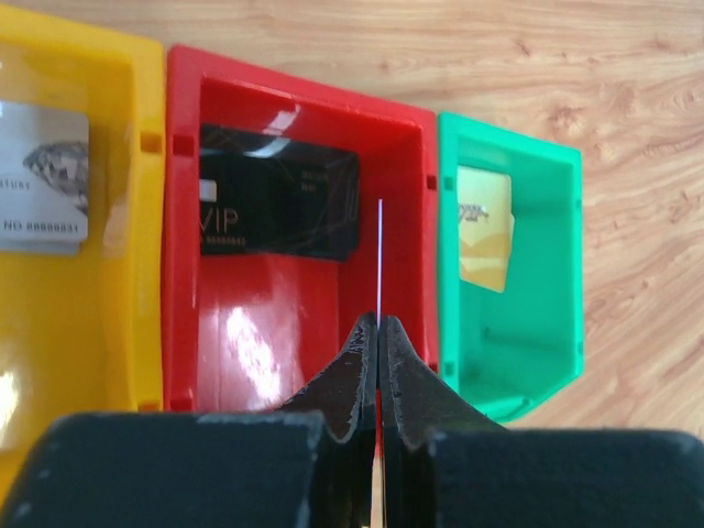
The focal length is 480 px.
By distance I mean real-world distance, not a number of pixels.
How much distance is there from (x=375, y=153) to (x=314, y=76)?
7.1 centimetres

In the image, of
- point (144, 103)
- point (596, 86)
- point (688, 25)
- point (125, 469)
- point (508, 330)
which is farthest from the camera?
point (688, 25)

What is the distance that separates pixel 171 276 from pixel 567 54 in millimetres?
405

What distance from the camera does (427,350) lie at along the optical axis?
220 millimetres

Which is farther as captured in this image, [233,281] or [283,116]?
[233,281]

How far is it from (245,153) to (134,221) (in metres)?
0.079

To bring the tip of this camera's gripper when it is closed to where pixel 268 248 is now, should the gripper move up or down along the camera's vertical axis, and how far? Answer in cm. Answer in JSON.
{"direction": "up", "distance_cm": 2.6}

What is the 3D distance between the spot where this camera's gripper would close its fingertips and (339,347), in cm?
13.6

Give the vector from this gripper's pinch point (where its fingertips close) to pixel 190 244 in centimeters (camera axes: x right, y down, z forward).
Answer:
(-6.4, -2.5, 1.8)

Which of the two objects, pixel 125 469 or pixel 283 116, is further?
pixel 283 116

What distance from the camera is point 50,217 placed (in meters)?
0.202

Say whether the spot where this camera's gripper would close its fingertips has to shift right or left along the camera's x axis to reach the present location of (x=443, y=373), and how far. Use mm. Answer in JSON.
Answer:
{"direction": "right", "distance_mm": 35}

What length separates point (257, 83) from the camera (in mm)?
180

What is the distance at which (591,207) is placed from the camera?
43.0 centimetres

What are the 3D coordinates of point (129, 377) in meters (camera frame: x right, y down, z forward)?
(-0.072, 0.037, 0.158)

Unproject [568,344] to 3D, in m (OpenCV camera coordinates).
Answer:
(0.134, 0.050, 0.286)

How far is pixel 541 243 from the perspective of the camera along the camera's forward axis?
0.301 metres

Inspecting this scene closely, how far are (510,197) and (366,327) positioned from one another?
0.730ft

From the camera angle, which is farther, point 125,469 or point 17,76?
point 17,76

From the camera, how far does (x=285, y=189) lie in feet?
0.771

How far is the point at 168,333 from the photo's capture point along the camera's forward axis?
16.2 centimetres

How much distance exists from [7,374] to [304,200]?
146 mm

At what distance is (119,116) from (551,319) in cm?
25.7

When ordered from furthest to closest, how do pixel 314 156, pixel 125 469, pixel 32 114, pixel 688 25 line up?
pixel 688 25 > pixel 314 156 > pixel 32 114 > pixel 125 469

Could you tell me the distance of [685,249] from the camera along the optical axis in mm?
532

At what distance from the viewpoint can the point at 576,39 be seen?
1.384 ft

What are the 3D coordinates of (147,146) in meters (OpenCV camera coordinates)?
(-0.067, -0.039, 0.161)
